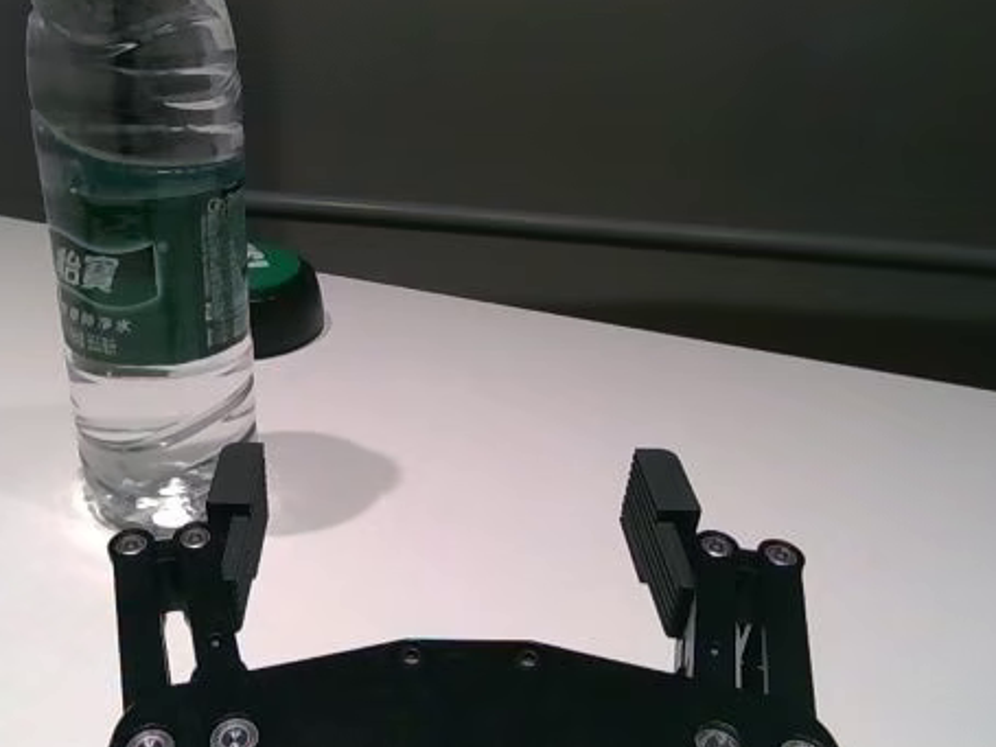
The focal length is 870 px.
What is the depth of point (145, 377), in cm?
26.5
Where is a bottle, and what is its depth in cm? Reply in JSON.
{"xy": [130, 38], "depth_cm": 22.6}
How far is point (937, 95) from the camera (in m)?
0.786
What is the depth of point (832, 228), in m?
0.862
